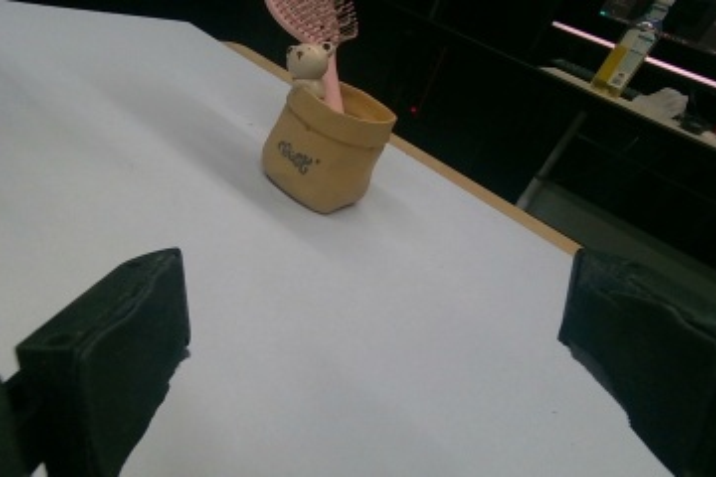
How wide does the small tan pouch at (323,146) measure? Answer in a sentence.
The width across the small tan pouch at (323,146) works out to 0.075 meters.
